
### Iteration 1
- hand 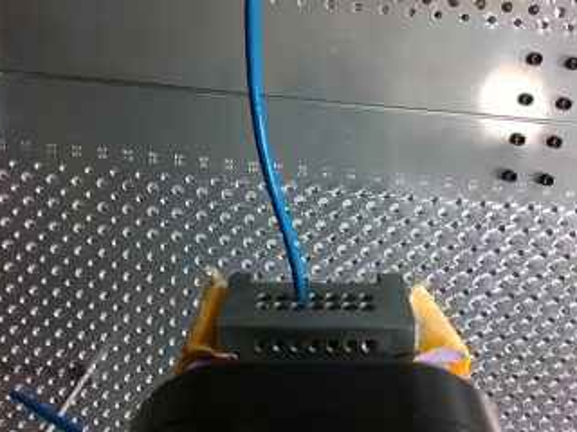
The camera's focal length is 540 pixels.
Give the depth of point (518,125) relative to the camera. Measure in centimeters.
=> 42.4 cm

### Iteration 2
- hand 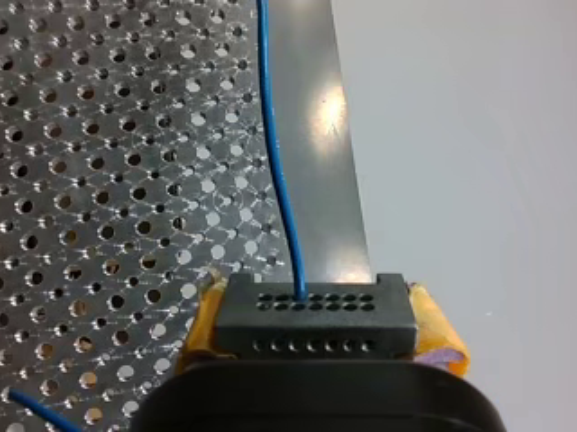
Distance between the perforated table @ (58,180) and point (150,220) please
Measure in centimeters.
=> 5.4 cm
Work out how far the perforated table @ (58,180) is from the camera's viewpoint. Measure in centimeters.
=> 30.8 cm
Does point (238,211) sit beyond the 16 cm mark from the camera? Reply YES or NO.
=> YES

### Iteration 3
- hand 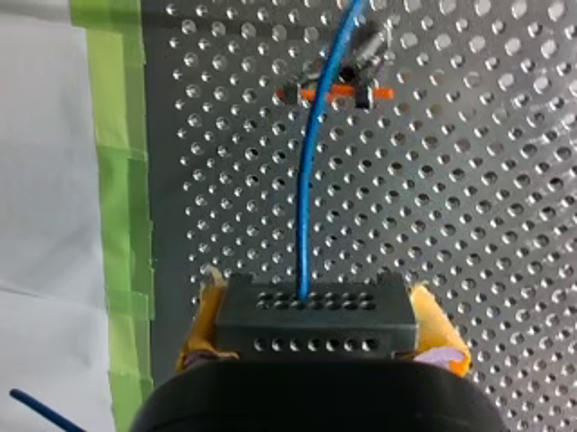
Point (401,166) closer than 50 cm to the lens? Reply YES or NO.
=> YES

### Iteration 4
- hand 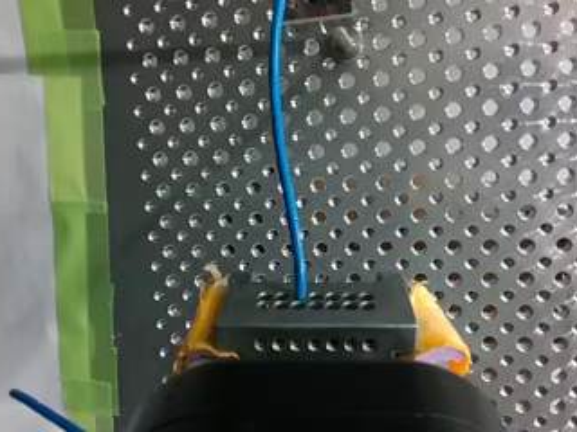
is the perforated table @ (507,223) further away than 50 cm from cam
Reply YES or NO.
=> NO
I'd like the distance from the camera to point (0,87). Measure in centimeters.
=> 36.2 cm

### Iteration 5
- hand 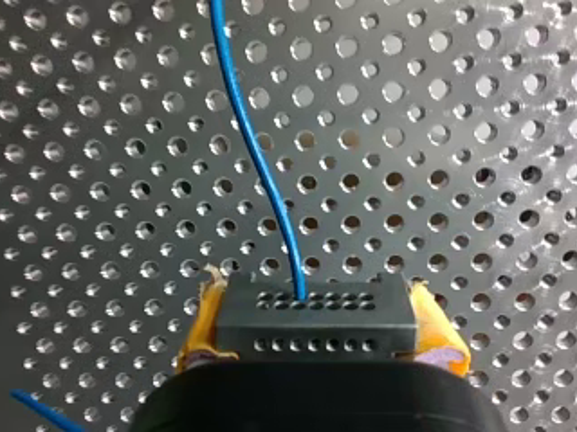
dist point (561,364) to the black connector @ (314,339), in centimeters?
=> 19.4 cm
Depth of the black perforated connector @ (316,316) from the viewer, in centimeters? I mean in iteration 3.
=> 11.7 cm

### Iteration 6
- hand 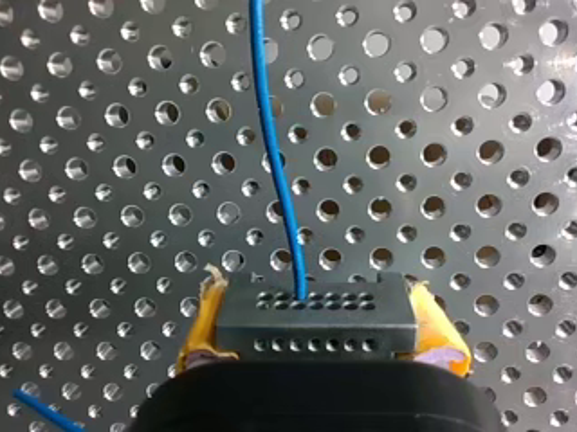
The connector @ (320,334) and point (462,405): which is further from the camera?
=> the connector @ (320,334)
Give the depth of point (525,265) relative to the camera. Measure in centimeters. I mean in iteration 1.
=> 45.8 cm
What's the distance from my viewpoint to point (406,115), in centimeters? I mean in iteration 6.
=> 19.8 cm
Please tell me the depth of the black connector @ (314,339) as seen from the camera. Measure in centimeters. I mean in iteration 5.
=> 11.6 cm
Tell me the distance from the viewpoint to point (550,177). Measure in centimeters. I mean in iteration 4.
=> 30.1 cm
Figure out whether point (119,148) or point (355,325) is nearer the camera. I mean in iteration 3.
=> point (355,325)
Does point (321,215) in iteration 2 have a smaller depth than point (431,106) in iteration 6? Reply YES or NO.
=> NO
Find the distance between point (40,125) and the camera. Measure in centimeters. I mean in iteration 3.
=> 41.6 cm
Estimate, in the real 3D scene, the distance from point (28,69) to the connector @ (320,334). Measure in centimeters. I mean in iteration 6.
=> 16.6 cm
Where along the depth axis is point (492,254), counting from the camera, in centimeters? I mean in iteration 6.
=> 21.0 cm
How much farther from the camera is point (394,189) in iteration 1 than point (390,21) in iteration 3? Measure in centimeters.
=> 11.8 cm
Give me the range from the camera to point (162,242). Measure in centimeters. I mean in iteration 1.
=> 45.9 cm
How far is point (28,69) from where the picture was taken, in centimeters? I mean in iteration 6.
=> 21.4 cm
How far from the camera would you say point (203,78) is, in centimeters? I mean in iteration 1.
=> 42.0 cm
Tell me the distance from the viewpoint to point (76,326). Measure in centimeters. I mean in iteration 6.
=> 23.8 cm
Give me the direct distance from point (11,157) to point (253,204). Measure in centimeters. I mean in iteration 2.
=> 13.4 cm
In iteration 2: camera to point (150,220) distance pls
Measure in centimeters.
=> 31.5 cm
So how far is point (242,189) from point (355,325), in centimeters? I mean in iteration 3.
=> 28.6 cm
